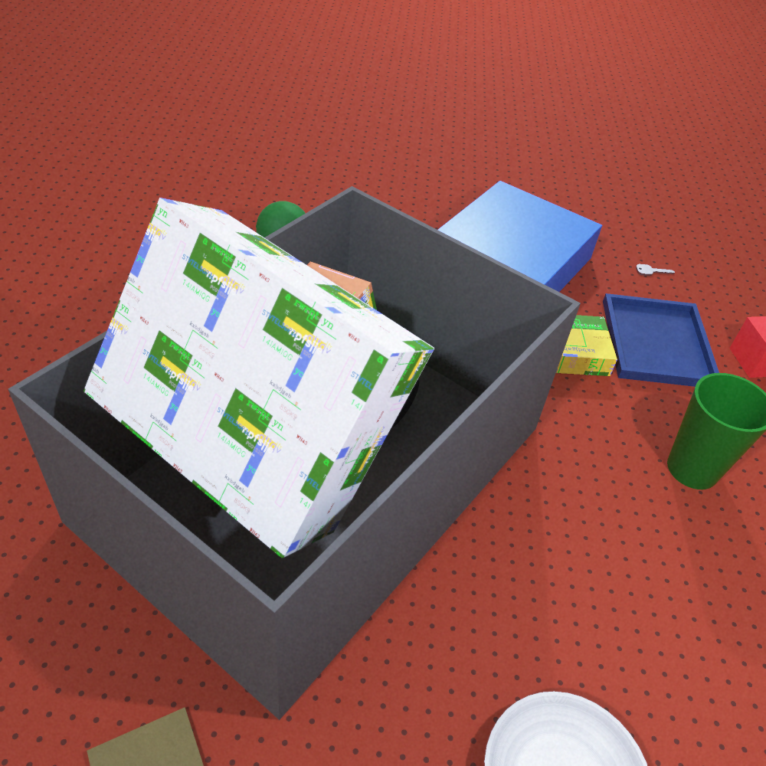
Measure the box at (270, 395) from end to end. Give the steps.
Physical size ≈ 20.9 cm
Endpoints: (120, 298), (372, 461)
Size in pixels = √((372 - 120)² + (461 - 298)²) = 300 px
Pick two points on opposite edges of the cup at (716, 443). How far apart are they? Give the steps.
Physical size ≈ 11.5 cm
Endpoints: (699, 488), (742, 377)
Size in pixels = √((742 - 699)² + (488 - 377)²) = 119 px
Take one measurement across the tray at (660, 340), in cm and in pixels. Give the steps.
Physical size ≈ 11.8 cm
Endpoints: (610, 335), (710, 346)
Size in pixels = √((710 - 610)² + (346 - 335)²) = 101 px
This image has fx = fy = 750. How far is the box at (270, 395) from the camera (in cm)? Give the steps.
Depth = focal length · physical size / size in pixels = 750 · 20.9 / 300 = 52.2 cm
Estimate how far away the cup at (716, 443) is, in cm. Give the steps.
Depth = focal length · physical size / size in pixels = 750 · 11.5 / 119 = 72.5 cm
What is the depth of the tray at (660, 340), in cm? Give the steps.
Depth = focal length · physical size / size in pixels = 750 · 11.8 / 101 = 87.6 cm
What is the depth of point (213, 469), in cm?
49.6
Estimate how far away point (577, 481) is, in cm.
73.1
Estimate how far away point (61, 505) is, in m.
0.618
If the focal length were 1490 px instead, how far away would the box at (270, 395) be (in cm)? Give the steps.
Depth = focal length · physical size / size in pixels = 1490 · 20.9 / 300 = 103.8 cm
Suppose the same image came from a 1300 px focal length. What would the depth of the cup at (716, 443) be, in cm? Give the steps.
Depth = focal length · physical size / size in pixels = 1300 · 11.5 / 119 = 125.6 cm
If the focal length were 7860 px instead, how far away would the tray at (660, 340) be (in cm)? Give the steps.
Depth = focal length · physical size / size in pixels = 7860 · 11.8 / 101 = 918.3 cm
